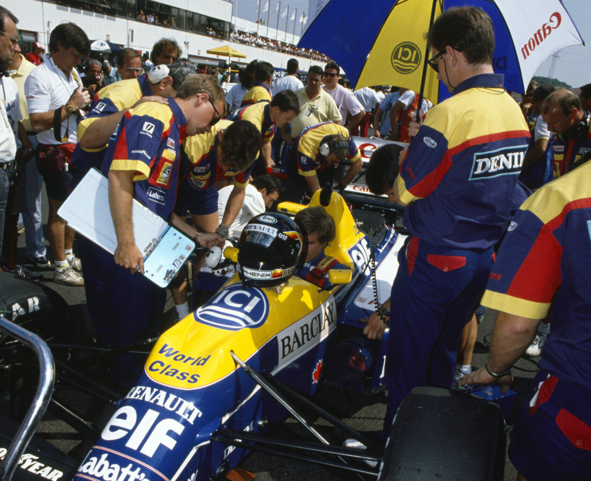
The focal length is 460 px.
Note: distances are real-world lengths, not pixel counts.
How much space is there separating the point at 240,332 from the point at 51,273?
3.24 m

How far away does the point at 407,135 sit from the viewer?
8.09 metres

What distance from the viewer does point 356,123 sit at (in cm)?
863

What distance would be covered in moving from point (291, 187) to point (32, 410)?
14.6 ft

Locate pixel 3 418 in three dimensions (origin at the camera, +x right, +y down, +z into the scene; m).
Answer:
(-1.24, 0.76, 1.95)

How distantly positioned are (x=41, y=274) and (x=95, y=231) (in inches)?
95.9

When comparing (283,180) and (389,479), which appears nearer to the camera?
(389,479)

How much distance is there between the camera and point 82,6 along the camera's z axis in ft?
99.0

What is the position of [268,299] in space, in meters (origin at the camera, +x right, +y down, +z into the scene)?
(-0.13, 0.28, 2.17)

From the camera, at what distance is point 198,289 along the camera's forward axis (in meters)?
2.82

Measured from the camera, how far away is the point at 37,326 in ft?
8.75

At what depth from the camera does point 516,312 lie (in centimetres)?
137

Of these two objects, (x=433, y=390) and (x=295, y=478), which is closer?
(x=433, y=390)

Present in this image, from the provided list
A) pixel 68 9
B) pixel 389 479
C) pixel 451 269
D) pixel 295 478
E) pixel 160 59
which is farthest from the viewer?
pixel 68 9

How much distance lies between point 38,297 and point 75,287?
1.70 meters

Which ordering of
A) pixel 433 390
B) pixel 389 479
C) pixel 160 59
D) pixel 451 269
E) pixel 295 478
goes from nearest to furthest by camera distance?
pixel 389 479 → pixel 433 390 → pixel 451 269 → pixel 295 478 → pixel 160 59

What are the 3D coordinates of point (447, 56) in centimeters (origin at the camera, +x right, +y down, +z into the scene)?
(64, -78, 194)

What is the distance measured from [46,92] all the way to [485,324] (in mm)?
4406

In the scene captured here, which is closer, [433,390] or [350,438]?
[433,390]

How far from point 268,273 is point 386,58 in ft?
7.35

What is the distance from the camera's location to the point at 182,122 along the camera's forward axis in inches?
97.4

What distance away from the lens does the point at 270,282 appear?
2.17 metres

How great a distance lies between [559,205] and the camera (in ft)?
4.13
